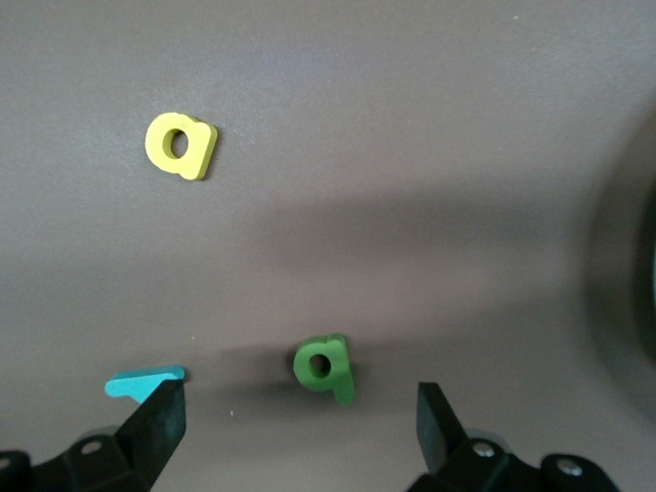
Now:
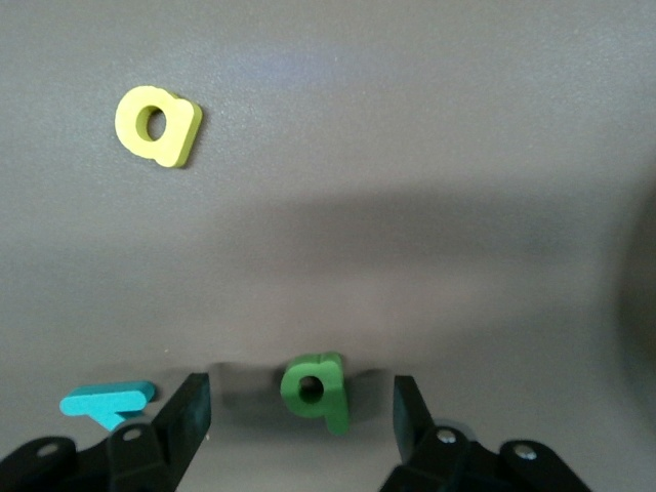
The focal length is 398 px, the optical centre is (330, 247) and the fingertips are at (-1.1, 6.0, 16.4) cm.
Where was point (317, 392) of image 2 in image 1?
[325, 368]
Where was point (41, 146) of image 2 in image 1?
[82, 166]
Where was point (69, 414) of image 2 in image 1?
[113, 396]
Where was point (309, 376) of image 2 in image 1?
[317, 354]
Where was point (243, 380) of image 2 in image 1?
[260, 360]
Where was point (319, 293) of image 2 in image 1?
[323, 283]
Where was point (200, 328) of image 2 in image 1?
[222, 317]
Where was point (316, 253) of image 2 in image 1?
[319, 248]
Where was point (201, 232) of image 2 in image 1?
[220, 234]
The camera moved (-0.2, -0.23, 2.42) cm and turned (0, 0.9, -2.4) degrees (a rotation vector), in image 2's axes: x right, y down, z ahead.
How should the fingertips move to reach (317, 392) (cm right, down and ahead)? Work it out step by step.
In image 1: (325, 368)
Lens distortion: small
Without the rotation = (325, 368) rotated by (0, -0.9, 2.4) degrees = (314, 368)
Shift in y = 368 - 392 = -24 px
Pixels from centre = 368 - 247 = 121 px
Depth = (focal length · move down - pixels from centre · move ahead) / shift = (398 · (-0.23) - 121 · 2.42) / (-24) = (-91.54 - 292.82) / (-24) = -384.36 / (-24) = 16.0 cm
Right of the camera = (x - centre x) · depth / focal length = (317 - 330) · 16.0 / 398 = -0.5 cm
Down from the camera = (y - centre y) · depth / focal length = (392 - 247) · 16.0 / 398 = 5.8 cm
From the fingertips = (right, down, depth) - fingertips = (-0.5, 5.8, 16.0) - (-1.1, 6.0, 16.4) = (0.6, -0.2, -0.4) cm
Between the fingers? yes
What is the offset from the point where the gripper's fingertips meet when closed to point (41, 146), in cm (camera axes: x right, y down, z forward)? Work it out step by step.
In image 1: (82, 166)
Lens distortion: small
Without the rotation = (82, 166) rotated by (0, -0.9, 2.4) degrees = (77, 155)
Shift in x = 77 - 41 = 36 px
Pixels from centre = 77 - 330 = -253 px
Depth = (focal length · move right - pixels from centre · move ahead) / shift = (398 · (-0.2) - (-253) · 2.42) / 36 = (-79.6 - (-612.26)) / 36 = 532.66 / 36 = 14.8 cm
Right of the camera ≈ -10.9 cm
Down from the camera ≈ -3.8 cm
From the fingertips = (right, down, depth) - fingertips = (-10.9, -3.8, 14.8) - (-1.1, 6.0, 16.4) = (-9.8, -9.8, -1.6) cm
Between the fingers? no
